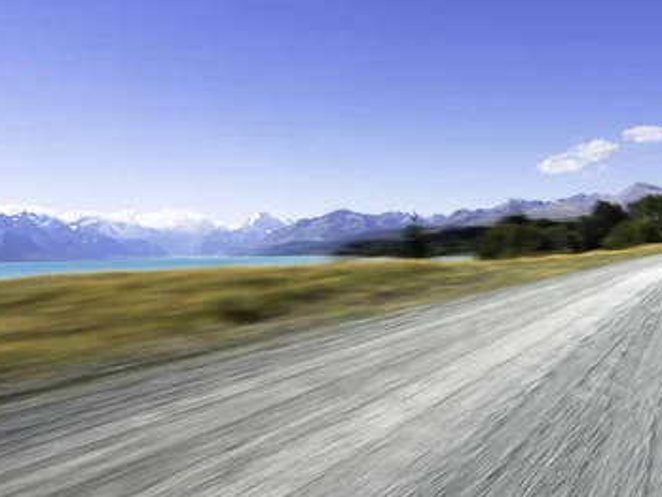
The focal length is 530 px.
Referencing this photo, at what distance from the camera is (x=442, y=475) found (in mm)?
2838

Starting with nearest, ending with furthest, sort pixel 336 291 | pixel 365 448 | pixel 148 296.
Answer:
pixel 365 448, pixel 148 296, pixel 336 291

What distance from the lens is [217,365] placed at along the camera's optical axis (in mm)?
5821

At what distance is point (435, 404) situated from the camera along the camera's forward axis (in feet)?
13.7

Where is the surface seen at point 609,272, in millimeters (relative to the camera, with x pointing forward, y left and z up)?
(20278, -10004, -952)

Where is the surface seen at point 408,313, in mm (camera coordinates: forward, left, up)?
(10006, -1412, -1247)

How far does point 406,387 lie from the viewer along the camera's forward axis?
4.72 meters

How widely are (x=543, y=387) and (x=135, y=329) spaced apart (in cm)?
566

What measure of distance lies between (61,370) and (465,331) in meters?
5.36

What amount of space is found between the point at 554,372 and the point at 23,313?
25.8 ft

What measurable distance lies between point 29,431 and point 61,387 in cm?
127

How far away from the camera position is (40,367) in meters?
5.60

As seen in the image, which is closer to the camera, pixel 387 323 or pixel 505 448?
pixel 505 448

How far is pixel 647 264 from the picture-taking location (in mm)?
24816

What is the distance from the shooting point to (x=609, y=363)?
18.6ft

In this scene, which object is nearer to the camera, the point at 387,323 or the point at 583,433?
the point at 583,433

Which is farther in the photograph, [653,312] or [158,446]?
[653,312]

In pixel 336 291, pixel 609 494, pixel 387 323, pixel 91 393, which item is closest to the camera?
pixel 609 494

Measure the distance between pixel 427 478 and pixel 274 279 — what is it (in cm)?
1119

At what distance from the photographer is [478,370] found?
532 cm

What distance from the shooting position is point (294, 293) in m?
12.1

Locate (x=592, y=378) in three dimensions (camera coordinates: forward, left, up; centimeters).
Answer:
(503, -237, -121)

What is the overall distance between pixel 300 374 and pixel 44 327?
4517 millimetres
